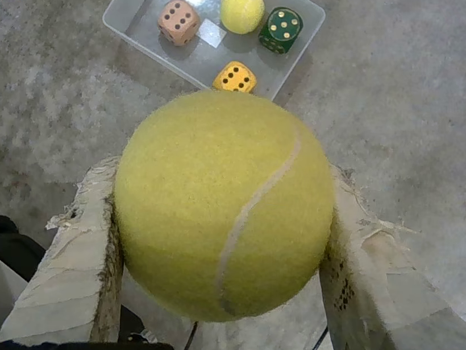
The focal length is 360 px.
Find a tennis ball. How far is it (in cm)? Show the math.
Position in the image: (241, 4)
Edges: (220, 9), (264, 9)
Size in pixels = 264 − 220 = 44 px
Actual size ≈ 6.4 cm
Distance from the camera = focal length × actual size / size in pixels = 360 × 6.4 / 44 = 52.4 cm
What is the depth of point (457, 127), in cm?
58.4
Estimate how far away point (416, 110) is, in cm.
58.3
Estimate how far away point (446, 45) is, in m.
0.574
